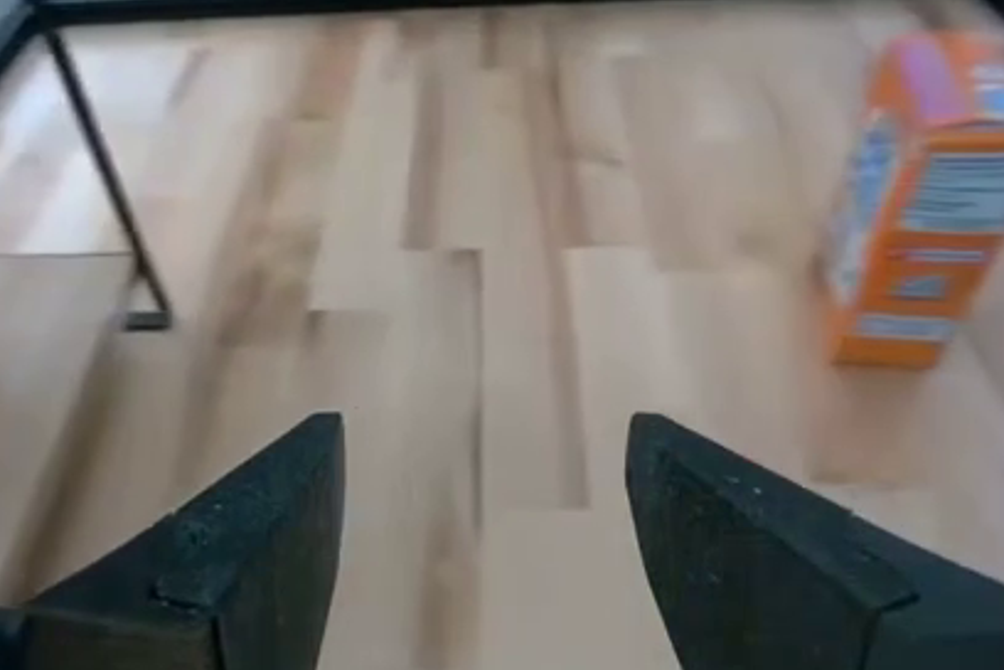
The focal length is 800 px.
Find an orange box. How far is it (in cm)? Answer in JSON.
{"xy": [953, 153], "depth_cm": 27.7}
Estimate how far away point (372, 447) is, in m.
0.35
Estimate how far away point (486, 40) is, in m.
0.58
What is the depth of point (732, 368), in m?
0.36
